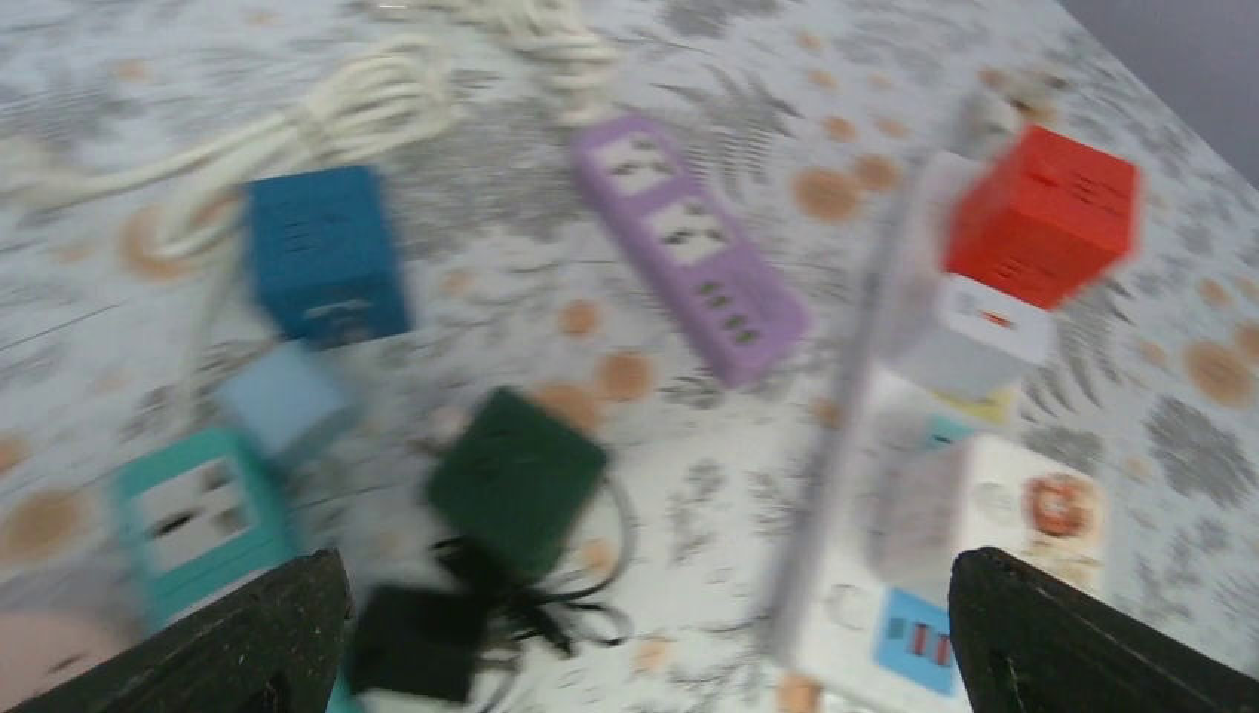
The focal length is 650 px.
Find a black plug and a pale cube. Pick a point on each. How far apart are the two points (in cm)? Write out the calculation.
Black plug: pixel (416, 642), depth ≈ 23.3 cm
Pale cube: pixel (282, 404), depth ≈ 27.3 cm
Offset across the image ≈ 10.9 cm
Depth offset = 27.3 − 23.3 = 4.0 cm
Straight-line distance = √(offset across the image² + depth offset²) = √(10.9² + 4.0²) = 11.6 cm
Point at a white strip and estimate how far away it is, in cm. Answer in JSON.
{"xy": [849, 612], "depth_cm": 26.4}
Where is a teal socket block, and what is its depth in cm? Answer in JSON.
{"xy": [196, 520], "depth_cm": 24.7}
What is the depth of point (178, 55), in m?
0.37
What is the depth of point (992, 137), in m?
0.40
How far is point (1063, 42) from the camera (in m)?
0.48
